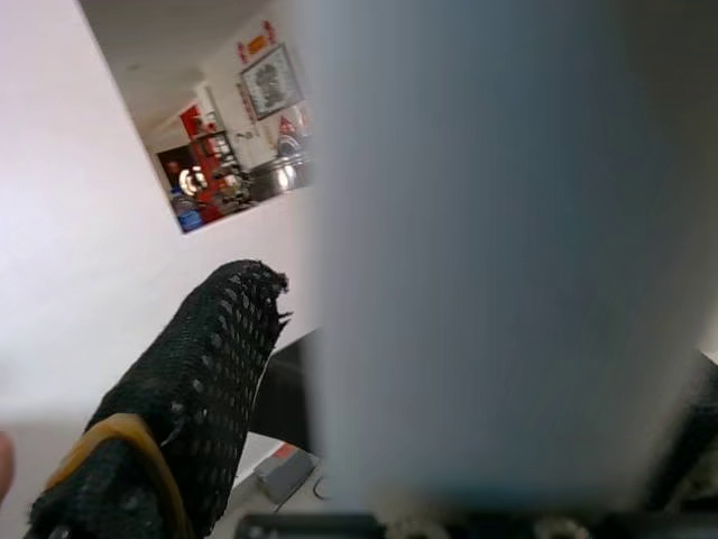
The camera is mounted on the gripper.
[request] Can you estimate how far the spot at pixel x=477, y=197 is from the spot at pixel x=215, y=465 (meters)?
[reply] 0.052 meters
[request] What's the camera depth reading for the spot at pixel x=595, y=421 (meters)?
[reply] 0.061 meters
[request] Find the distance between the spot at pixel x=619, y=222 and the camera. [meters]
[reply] 0.049 meters
